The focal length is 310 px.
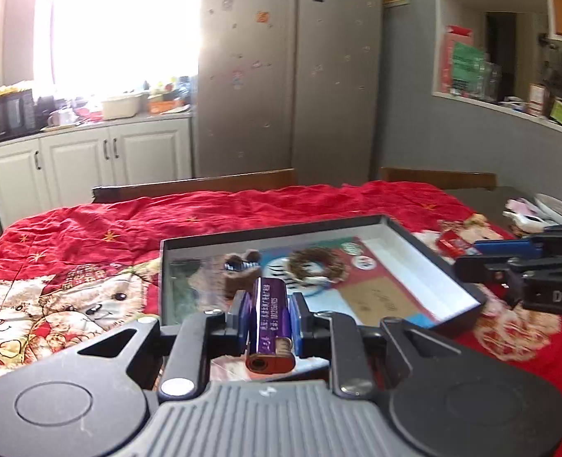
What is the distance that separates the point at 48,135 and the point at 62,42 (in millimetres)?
786

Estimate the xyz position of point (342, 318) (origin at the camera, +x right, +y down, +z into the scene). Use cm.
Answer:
(2.1, 3.0, 9.8)

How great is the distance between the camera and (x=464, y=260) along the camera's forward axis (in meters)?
0.185

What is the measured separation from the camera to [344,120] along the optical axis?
145.3 centimetres

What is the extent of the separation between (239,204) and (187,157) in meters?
1.245

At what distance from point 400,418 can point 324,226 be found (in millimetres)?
376

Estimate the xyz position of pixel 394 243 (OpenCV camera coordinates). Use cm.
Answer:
(16.5, 2.2, 42.4)

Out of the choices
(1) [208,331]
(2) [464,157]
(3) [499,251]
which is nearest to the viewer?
(1) [208,331]

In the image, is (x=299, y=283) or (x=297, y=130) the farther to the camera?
(x=297, y=130)

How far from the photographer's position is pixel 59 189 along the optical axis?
144.5 centimetres

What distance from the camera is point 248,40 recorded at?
1.140 m

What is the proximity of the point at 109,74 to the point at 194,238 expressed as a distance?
1947mm

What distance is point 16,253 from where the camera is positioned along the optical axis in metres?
0.344

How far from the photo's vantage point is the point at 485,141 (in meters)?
0.971

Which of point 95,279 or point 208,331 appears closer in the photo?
point 208,331

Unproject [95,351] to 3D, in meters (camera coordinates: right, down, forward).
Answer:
(-0.053, 0.036, 0.072)

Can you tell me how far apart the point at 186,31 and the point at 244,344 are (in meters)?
2.145

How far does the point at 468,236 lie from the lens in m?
0.472

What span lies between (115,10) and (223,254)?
2.092 m

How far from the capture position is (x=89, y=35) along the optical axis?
146.0cm

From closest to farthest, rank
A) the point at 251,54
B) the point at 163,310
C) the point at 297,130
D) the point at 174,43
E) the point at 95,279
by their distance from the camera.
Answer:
the point at 163,310, the point at 95,279, the point at 251,54, the point at 297,130, the point at 174,43

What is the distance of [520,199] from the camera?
0.661 meters

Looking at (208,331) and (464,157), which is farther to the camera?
(464,157)
